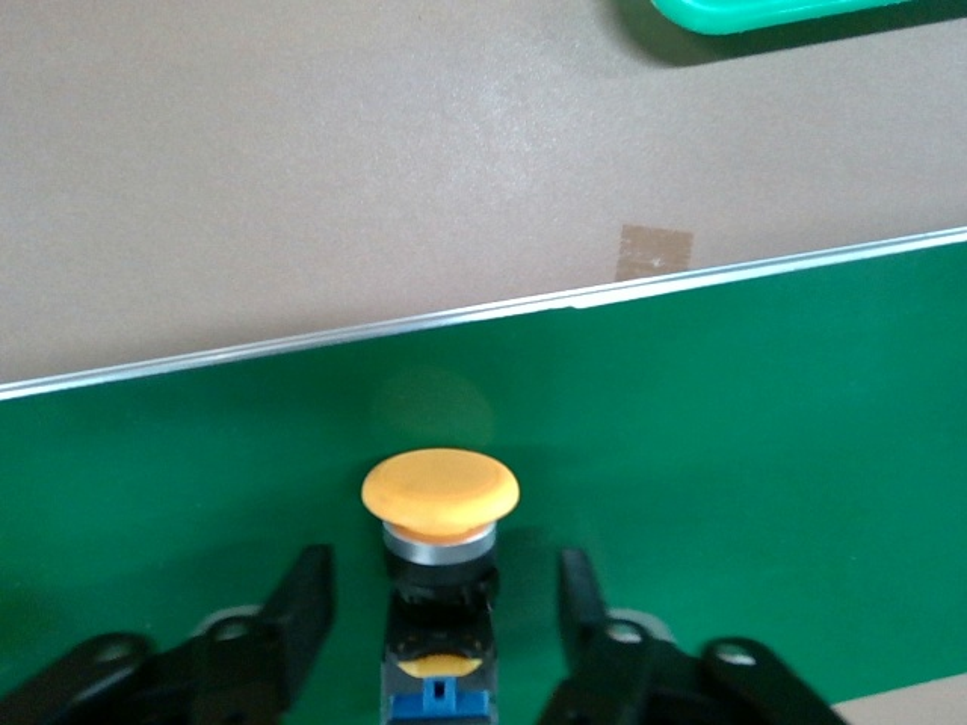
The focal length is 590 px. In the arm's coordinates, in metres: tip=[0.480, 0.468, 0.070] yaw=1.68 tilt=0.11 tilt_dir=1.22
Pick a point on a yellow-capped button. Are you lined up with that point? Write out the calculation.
Yellow-capped button: pixel (441, 490)
Where the gripper would land: (448, 577)
Gap right in the picture ≈ -0.001 m
Gap up in the picture ≈ 0.032 m
Picture right, in the arm's axes = (cos(yaw), sin(yaw)) = (cos(1.68), sin(1.68)) = (-0.109, 0.994)
Picture up, in the arm's axes = (-sin(yaw), cos(yaw)) = (-0.994, -0.109)
Move = gap right * picture right + gap up * picture up = -0.001 * (-0.109, 0.994) + 0.032 * (-0.994, -0.109) = (-0.032, -0.004) m
Target = tip + move = (0.480, 0.468) + (-0.032, -0.004) = (0.448, 0.464) m
Distance to move = sqrt((-0.032)^2 + (-0.004)^2) = 0.032 m
Lined up (within 0.02 m)? 0.032 >= 0.02, so no
